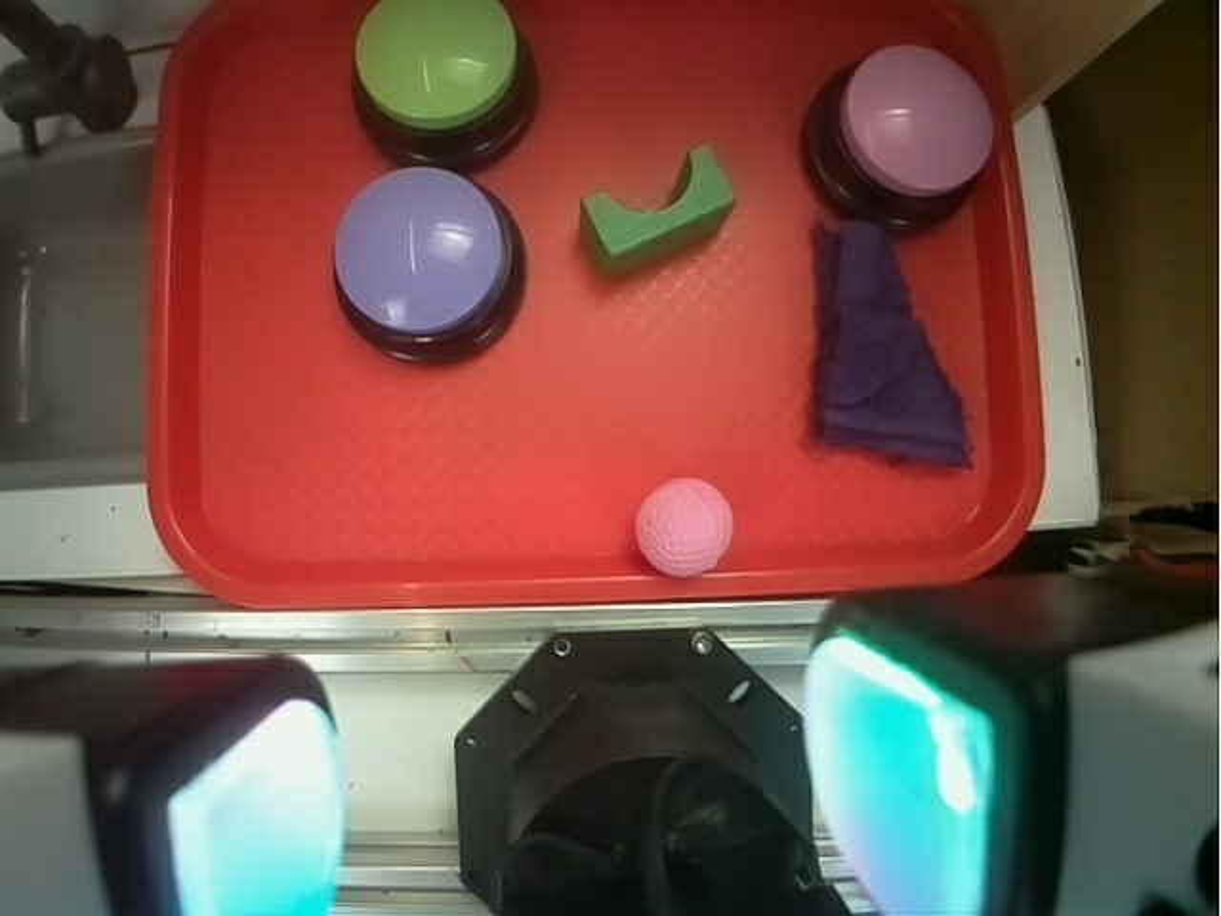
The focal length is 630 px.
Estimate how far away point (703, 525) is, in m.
0.256
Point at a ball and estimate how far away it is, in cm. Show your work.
Location: (685, 525)
Opposite edges: (636, 527), (733, 527)
Size in the image = 733 - 636 = 97 px
True size ≈ 4.0 cm
Depth = focal length · true size / size in the image = 630 · 4.0 / 97 = 26.0 cm
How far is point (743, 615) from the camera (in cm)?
27.6
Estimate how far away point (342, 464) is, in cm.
29.2
